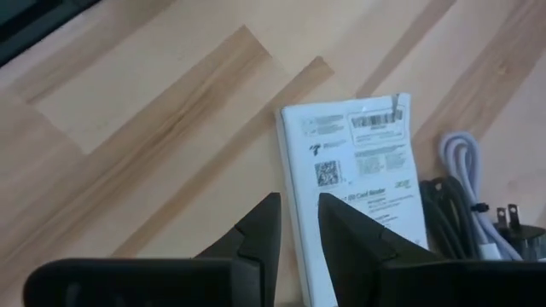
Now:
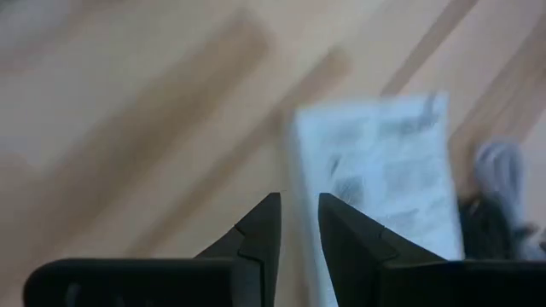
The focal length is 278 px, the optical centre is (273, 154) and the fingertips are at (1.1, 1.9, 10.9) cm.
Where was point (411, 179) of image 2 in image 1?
[378, 163]
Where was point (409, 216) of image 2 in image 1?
[377, 195]
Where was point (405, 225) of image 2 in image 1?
[373, 201]
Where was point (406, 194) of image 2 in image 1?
[375, 177]
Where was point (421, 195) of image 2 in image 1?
[387, 177]
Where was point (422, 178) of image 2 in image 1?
[388, 163]
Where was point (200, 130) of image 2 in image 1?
[206, 125]
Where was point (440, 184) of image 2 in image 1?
[404, 168]
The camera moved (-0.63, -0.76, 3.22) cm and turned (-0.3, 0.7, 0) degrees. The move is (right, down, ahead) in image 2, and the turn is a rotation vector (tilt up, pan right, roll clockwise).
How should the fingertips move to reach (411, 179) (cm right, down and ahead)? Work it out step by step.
Same point in image 1: (378, 163)
Lens distortion: small
With the camera's turn undone = (378, 163) rotated by (0.3, -0.7, 0) degrees = (374, 162)
Disparity in x = 374 − 411 = -37 px
Pixels from centre = 374 − 273 = 101 px
Depth = (focal length × move right − pixels from centre × move ahead) ÷ disparity = (278 × (-0.63) − 101 × 3.22) ÷ (-37) = (-175.14 − 325.22) ÷ (-37) = -500.36 ÷ (-37) = 13.5 cm
Right of the camera = (x − centre x) × depth ÷ focal length = (411 − 273) × 13.5 ÷ 278 = 6.7 cm
Down from the camera = (y − centre y) × depth ÷ focal length = (179 − 154) × 13.5 ÷ 278 = 1.2 cm
Offset = (right, down, depth) − fingertips = (6.7, 1.2, 13.5) − (1.1, 1.9, 10.9) = (5.6, -0.7, 2.6) cm
Would the fingertips close on that exact spot? no
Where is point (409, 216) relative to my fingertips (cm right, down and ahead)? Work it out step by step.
Same point in image 1: (377, 195)
Lens distortion: small
With the camera's turn undone = (377, 195) rotated by (0.3, -0.7, 0) degrees = (373, 193)
Disparity in x = 373 − 409 = -36 px
Pixels from centre = 373 − 273 = 100 px
Depth = (focal length × move right − pixels from centre × move ahead) ÷ disparity = (278 × (-0.63) − 100 × 3.22) ÷ (-36) = (-175.14 − 322) ÷ (-36) = -497.14 ÷ (-36) = 13.8 cm
Right of the camera = (x − centre x) × depth ÷ focal length = (409 − 273) × 13.8 ÷ 278 = 6.8 cm
Down from the camera = (y − centre y) × depth ÷ focal length = (216 − 154) × 13.8 ÷ 278 = 3.1 cm
Offset = (right, down, depth) − fingertips = (6.8, 3.1, 13.8) − (1.1, 1.9, 10.9) = (5.7, 1.2, 2.9) cm
Would the fingertips close on that exact spot? no
